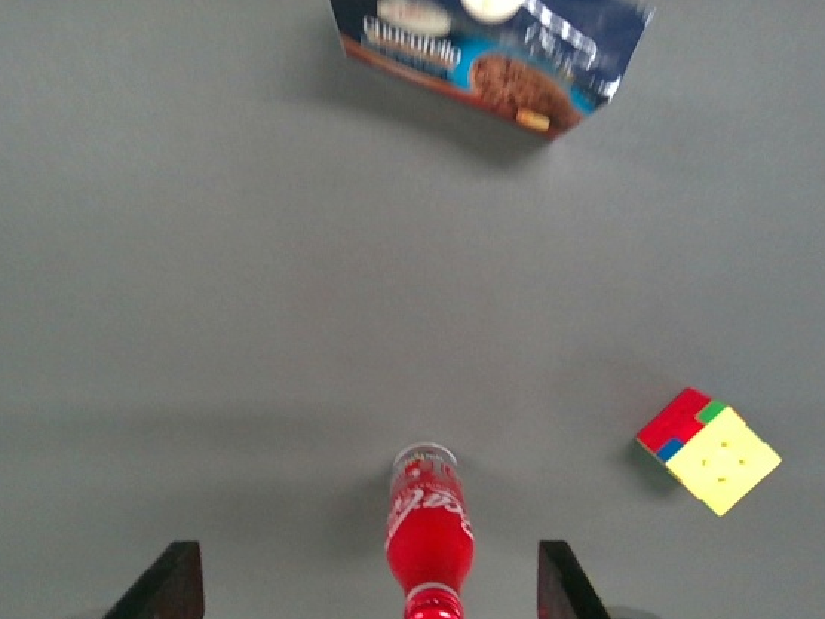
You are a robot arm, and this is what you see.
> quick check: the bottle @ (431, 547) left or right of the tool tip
My answer: right.
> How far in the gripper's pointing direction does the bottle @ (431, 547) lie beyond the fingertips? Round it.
The bottle @ (431, 547) is 15 cm ahead.
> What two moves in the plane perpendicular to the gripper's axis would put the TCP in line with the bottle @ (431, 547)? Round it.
It's 3 cm right and 7 cm down.
